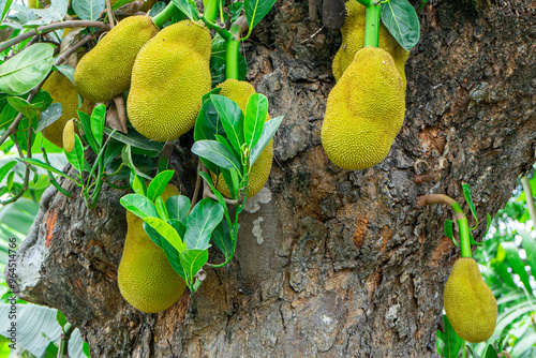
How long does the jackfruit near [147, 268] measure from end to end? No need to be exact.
I make the jackfruit near [147, 268] about 0.3 m.
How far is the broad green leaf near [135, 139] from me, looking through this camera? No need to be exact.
The camera is 1.7 m from the broad green leaf near [135, 139].
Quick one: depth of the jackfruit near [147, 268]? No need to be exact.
Its depth is about 1.6 m.
